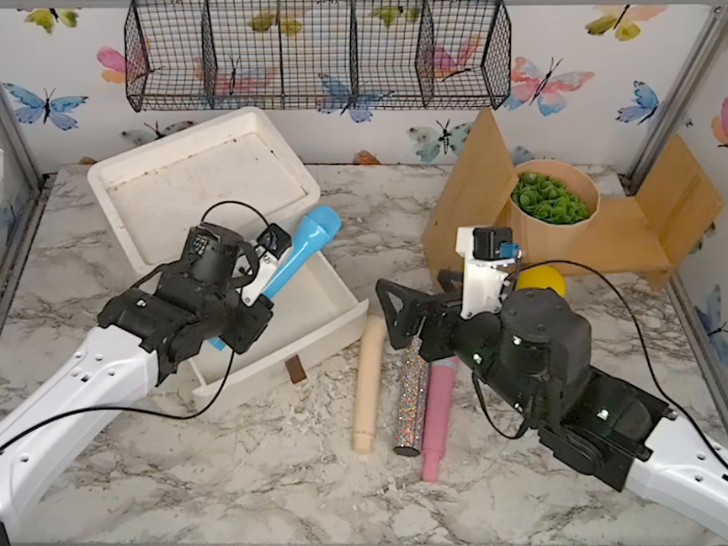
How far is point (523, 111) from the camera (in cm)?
116.4
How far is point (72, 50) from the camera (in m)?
1.04
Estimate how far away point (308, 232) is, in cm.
82.2
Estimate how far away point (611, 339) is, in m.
1.01
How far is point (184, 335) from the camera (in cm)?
58.0
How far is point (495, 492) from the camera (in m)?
0.86
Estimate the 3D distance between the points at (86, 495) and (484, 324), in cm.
59.1
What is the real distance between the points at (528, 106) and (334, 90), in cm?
35.6
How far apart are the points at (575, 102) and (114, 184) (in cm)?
81.0
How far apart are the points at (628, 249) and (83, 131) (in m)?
0.97
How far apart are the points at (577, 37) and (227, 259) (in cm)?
75.3
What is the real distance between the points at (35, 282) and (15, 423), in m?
0.66
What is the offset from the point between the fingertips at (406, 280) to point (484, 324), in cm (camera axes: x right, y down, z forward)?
6.0, 3.8, -9.9
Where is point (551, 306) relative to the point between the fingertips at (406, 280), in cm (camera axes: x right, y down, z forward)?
9.4, 1.1, -18.4
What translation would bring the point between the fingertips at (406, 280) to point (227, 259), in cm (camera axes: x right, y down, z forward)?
-19.5, -2.6, -8.5
